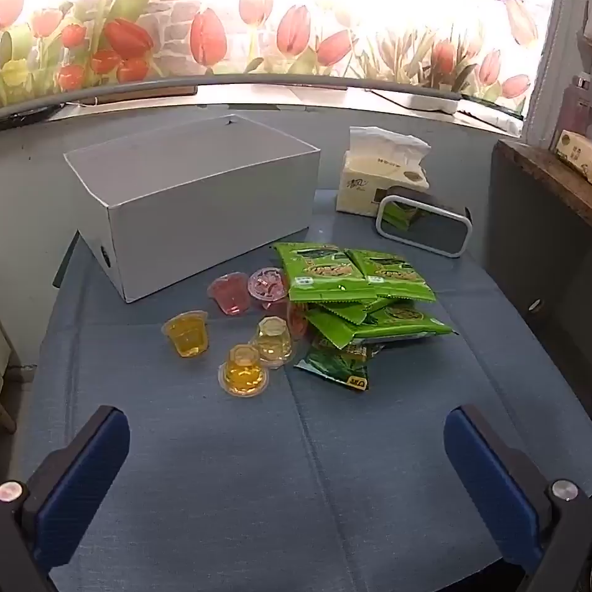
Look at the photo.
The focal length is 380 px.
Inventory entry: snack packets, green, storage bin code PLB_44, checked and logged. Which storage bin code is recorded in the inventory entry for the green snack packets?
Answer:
PLB_44
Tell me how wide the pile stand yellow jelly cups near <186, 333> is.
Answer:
41 millimeters
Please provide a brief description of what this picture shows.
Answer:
The picture shows a table with a blue-grey covering that holds an open box, small cups of yellow and pink contents, green snack packets and a tissue pack, with two gripper fingers in the foreground.
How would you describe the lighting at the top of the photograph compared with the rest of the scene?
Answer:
The top of the photograph is much brighter, with light coming through the floral covering, while the rest of the scene is more dimly lit.
